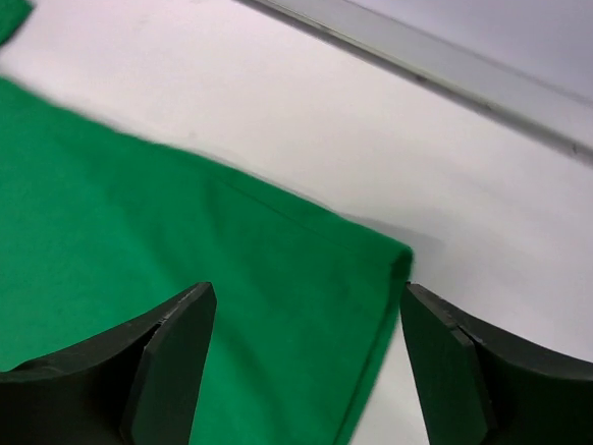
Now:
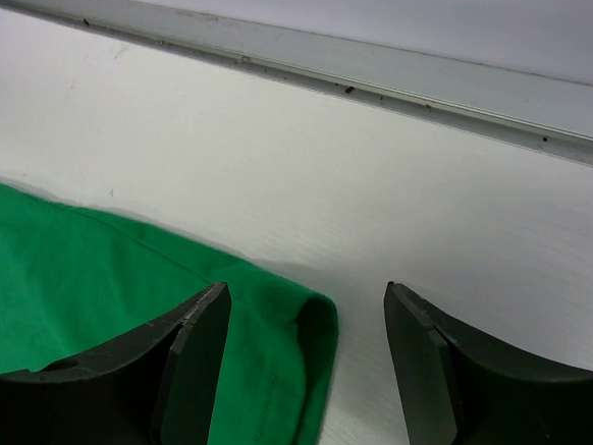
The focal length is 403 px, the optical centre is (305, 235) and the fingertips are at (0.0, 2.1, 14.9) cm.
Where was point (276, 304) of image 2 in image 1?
[371, 251]
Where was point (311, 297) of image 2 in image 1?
[404, 249]
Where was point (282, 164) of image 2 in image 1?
[364, 133]
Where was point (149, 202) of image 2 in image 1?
[234, 149]
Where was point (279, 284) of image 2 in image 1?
[374, 236]
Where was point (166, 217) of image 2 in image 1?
[252, 165]
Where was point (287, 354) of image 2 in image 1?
[372, 289]
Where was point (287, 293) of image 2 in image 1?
[383, 244]
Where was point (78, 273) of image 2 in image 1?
[163, 204]
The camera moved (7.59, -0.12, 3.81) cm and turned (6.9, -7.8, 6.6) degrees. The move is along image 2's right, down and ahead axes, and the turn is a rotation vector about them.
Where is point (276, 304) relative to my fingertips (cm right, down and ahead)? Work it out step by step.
In image 1: (371, 251)
Lens distortion: small
With the camera's turn undone = (371, 251) rotated by (-6.9, 7.8, -6.6) degrees = (434, 290)
Disparity in x = 434 − 276 = 158 px
Pixels from centre = 434 − 305 = 129 px
Depth = (focal length × move right − pixels from centre × move ahead) / disparity = (403 × 7.59 − 129 × 3.81) / 158 = (3058.77 − 491.49) / 158 = 2567.28 / 158 = 16.2 cm
Right of the camera = (x − centre x) × depth / focal length = (276 − 305) × 16.2 / 403 = -1.2 cm
Down from the camera = (y − centre y) × depth / focal length = (304 − 235) × 16.2 / 403 = 2.8 cm
Offset = (right, down, depth) − fingertips = (-1.2, 2.8, 16.2) − (0.0, 2.1, 14.9) = (-1.2, 0.7, 1.3) cm
Between the fingers? maybe
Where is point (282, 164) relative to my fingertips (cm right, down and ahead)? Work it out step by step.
In image 1: (364, 133)
Lens distortion: small
With the camera's turn undone = (364, 133) rotated by (-6.9, 7.8, -6.6) degrees = (410, 172)
Disparity in x = 410 − 282 = 128 px
Pixels from centre = 410 − 305 = 105 px
Depth = (focal length × move right − pixels from centre × move ahead) / disparity = (403 × 7.59 − 105 × 3.81) / 128 = (3058.77 − 400.05) / 128 = 2658.72 / 128 = 20.8 cm
Right of the camera = (x − centre x) × depth / focal length = (282 − 305) × 20.8 / 403 = -1.2 cm
Down from the camera = (y − centre y) × depth / focal length = (164 − 235) × 20.8 / 403 = -3.7 cm
Offset = (right, down, depth) − fingertips = (-1.2, -3.7, 20.8) − (0.0, 2.1, 14.9) = (-1.2, -5.8, 5.9) cm
Between the fingers? no
